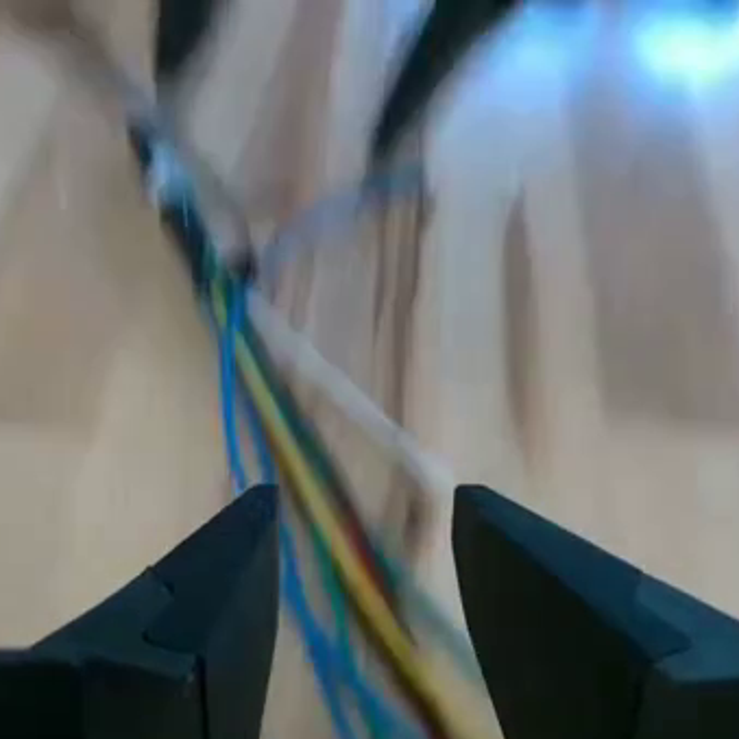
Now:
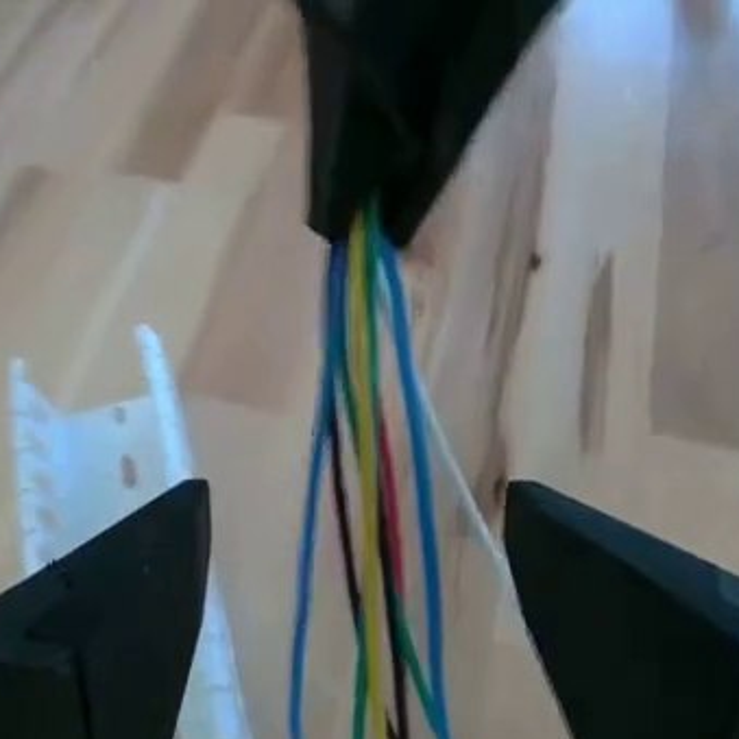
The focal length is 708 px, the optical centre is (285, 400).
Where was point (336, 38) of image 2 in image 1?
moved
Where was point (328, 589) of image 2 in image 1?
hidden
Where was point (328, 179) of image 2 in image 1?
moved
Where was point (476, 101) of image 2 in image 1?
moved
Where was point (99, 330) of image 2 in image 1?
out of view
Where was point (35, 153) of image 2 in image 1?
out of view
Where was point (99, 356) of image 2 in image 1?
out of view
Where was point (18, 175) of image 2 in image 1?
out of view
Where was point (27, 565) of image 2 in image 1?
out of view
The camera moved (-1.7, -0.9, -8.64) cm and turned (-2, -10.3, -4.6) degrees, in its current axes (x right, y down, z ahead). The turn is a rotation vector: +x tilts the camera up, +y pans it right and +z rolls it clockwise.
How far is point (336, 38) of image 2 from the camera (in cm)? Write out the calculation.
Same point in image 1: it moved, so can't triangulate
Depth ≈ 11.8 cm
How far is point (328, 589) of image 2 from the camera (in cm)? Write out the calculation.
Same point in image 1: hidden, so can't triangulate
Depth ≈ 24.6 cm
